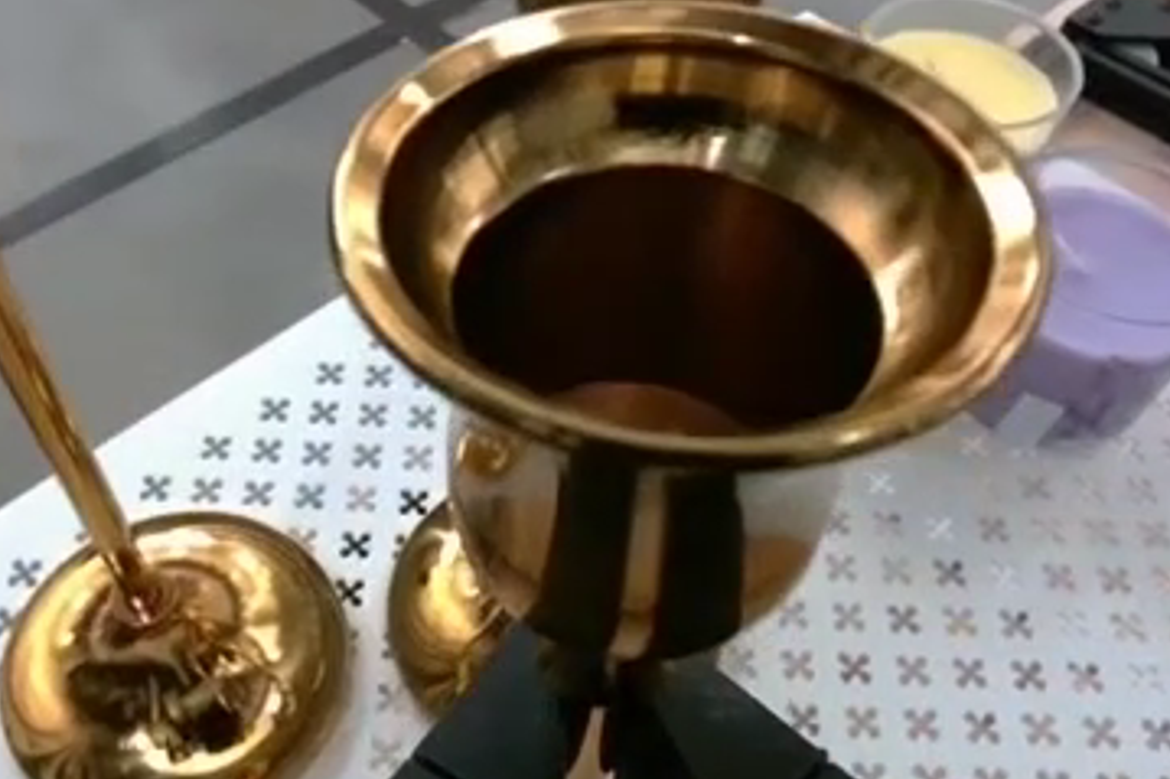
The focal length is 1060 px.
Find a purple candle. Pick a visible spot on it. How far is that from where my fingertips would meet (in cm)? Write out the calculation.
Where the fingertips would meet: at (584, 697), depth ≈ 11.0 cm
Purple candle: at (1155, 252), depth ≈ 21.3 cm
Ahead = object depth - fingertip depth = 21.3 - 11.0 = 10.3 cm
Right of the fingertips ≈ 12.6 cm
Down from the fingertips ≈ -7.2 cm
Distance = sqrt(ahead^2 + right^2 + down^2) = sqrt(10.3^2 + 12.6^2 + (-7.2)^2) = 17.8 cm
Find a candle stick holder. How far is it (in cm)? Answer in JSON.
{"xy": [177, 637], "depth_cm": 18.6}
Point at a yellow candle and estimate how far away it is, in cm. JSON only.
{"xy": [995, 79], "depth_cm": 23.8}
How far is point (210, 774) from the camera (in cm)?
18.5
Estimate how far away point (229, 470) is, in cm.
22.7
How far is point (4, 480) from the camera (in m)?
1.551
